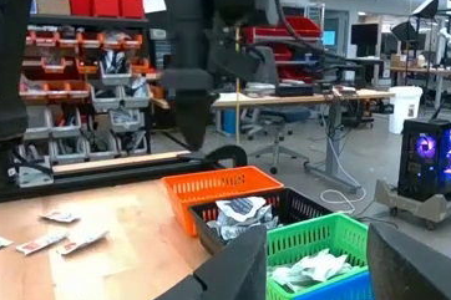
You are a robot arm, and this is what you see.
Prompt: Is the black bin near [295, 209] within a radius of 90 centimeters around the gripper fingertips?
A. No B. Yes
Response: B

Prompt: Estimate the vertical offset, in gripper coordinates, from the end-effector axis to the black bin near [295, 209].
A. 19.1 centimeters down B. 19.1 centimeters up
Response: A

